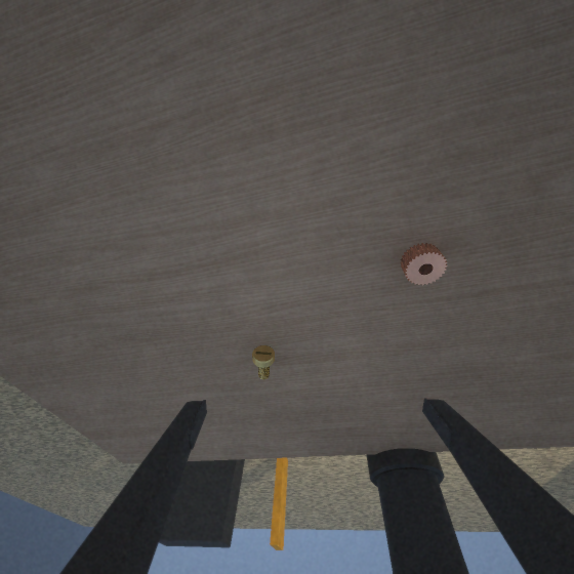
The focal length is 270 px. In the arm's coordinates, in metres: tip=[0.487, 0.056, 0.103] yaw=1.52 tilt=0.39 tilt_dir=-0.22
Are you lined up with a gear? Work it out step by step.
Gear: pixel (419, 258)
Spot straight below the gripper: (311, 245)
Error right in the picture ≈ 0.065 m
Error up in the picture ≈ 0.000 m
Picture right, in the arm's axes = (cos(yaw), sin(yaw)) = (cos(1.52), sin(1.52)) = (0.051, 0.999)
Picture up, in the arm's axes = (-sin(yaw), cos(yaw)) = (-0.999, 0.051)
Move = error right × picture right + error up × picture up = 0.065 × (0.051, 0.999) + 0.000 × (-0.999, 0.051) = (0.003, 0.065) m
Target = tip + move = (0.487, 0.056) + (0.003, 0.065) = (0.490, 0.121) m
Length of the move = √(0.003² + 0.065²) = 0.065 m
Lined up (within 0.02 m)? 0.065 ≥ 0.02, so no
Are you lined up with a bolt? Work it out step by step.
Bolt: pixel (263, 360)
Spot straight below the gripper: (311, 245)
Error right in the picture ≈ -0.033 m
Error up in the picture ≈ -0.098 m
Picture right, in the arm's axes = (cos(yaw), sin(yaw)) = (cos(1.52), sin(1.52)) = (0.051, 0.999)
Picture up, in the arm's axes = (-sin(yaw), cos(yaw)) = (-0.999, 0.051)
Move = error right × picture right + error up × picture up = -0.033 × (0.051, 0.999) + (-0.098) × (-0.999, 0.051) = (0.096, -0.038) m
Target = tip + move = (0.487, 0.056) + (0.096, -0.038) = (0.583, 0.018) m
Length of the move = √(0.096² + (-0.038)²) = 0.103 m
Lined up (within 0.02 m)? 0.103 ≥ 0.02, so no
